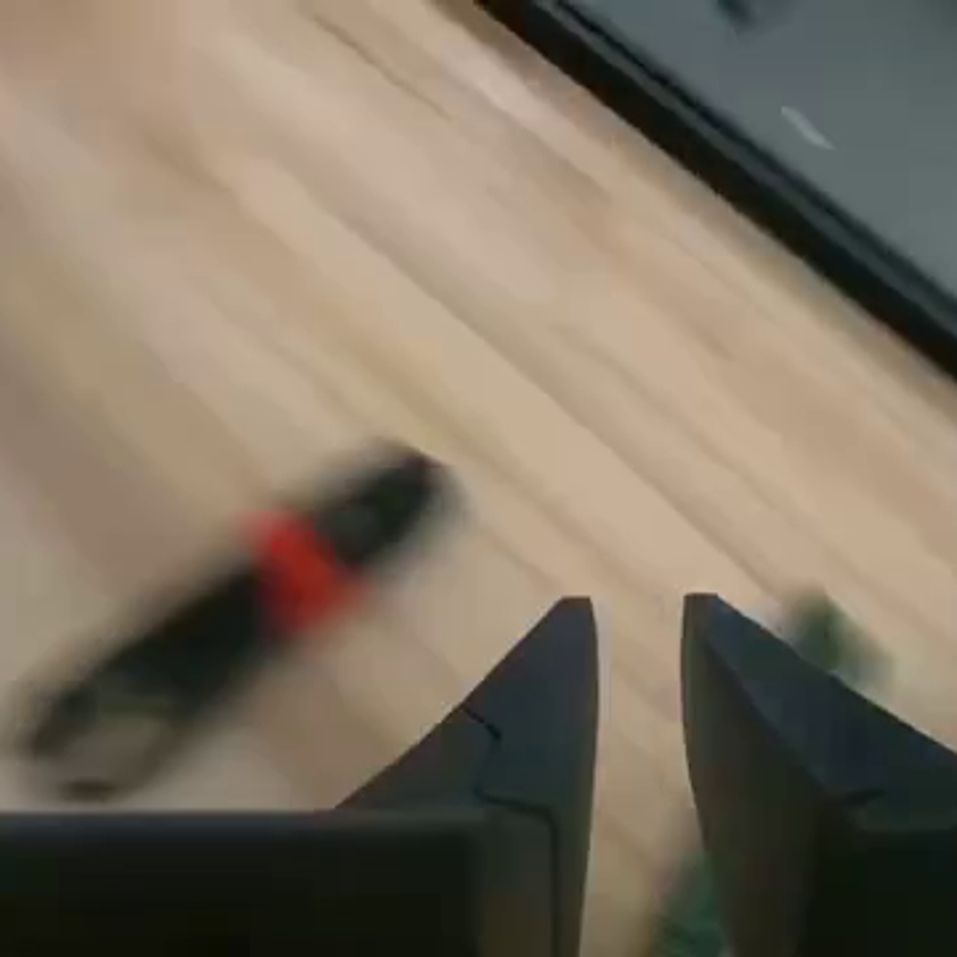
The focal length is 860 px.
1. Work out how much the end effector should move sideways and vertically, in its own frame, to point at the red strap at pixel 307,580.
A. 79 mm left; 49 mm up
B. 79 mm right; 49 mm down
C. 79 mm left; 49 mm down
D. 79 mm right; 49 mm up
C. 79 mm left; 49 mm down
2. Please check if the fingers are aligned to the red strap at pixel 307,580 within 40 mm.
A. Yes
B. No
B. No
